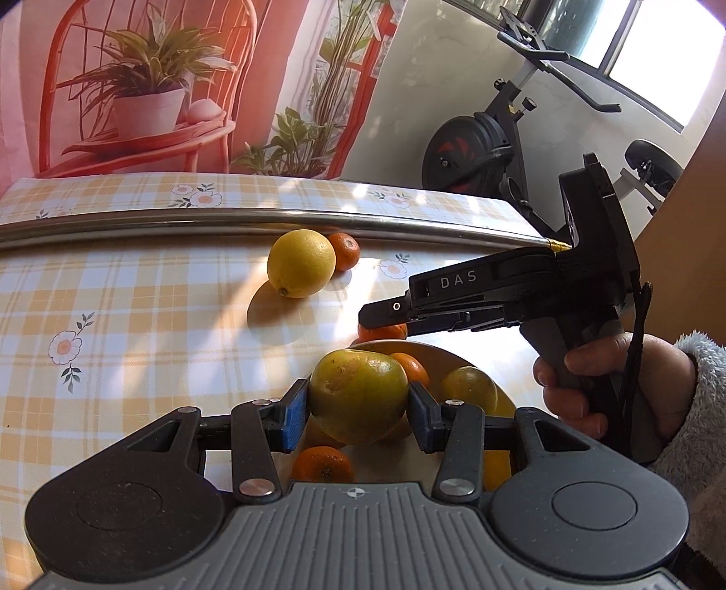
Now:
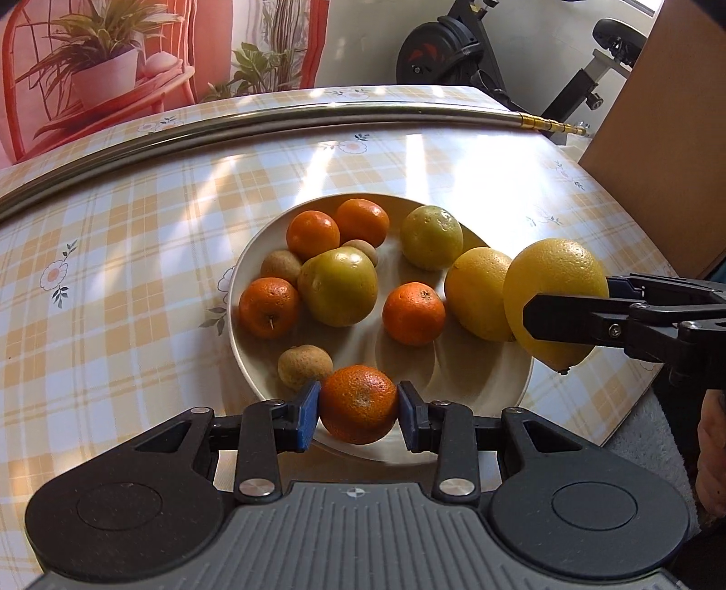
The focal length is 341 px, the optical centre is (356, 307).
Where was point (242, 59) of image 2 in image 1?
[282, 125]
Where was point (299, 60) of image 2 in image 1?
[336, 136]
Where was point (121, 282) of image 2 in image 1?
[143, 386]
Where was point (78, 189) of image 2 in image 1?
[101, 245]
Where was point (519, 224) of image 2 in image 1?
hidden
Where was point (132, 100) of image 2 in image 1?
[168, 144]
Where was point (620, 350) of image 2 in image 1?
hidden
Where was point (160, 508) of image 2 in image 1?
on the gripper
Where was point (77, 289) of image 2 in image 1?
[92, 377]
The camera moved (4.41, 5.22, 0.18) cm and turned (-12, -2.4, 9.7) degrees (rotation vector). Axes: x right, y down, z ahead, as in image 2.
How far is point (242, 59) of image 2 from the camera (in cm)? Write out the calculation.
Match in image 1: (282, 125)
Lens distortion: too large to triangulate
Depth by eye ≈ 63.5 cm
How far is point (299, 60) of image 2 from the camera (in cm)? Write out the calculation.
Match in image 1: (336, 136)
Lens distortion: too large to triangulate
Depth by eye ≈ 78.7 cm
